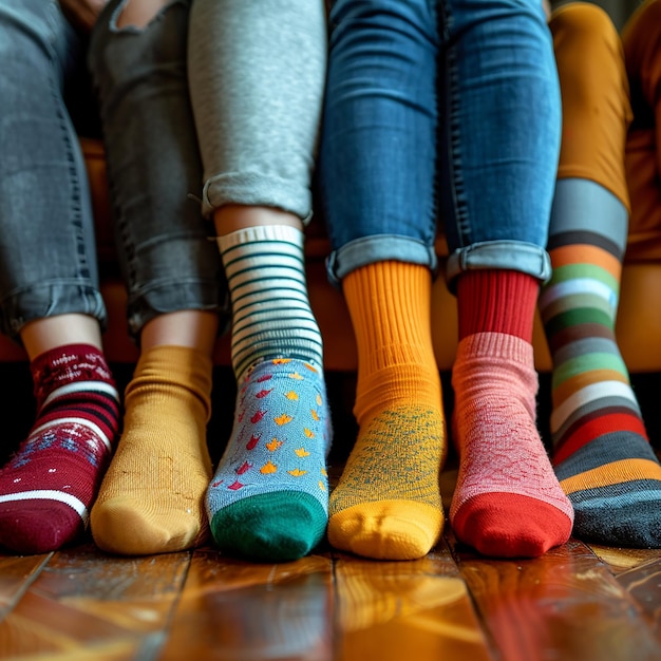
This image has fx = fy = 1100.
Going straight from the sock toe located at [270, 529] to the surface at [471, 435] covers 20.9cm.
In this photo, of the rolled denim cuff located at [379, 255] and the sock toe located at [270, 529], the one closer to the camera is the sock toe.
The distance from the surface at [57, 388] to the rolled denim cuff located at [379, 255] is 30.3cm.
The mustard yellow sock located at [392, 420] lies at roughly 90.9cm from the camera.
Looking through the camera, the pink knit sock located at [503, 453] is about 85.9cm away.
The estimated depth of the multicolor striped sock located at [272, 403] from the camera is 89.2cm.
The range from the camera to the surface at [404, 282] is 95.8cm.
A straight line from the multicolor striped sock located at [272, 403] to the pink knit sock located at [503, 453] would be 18.8cm long.
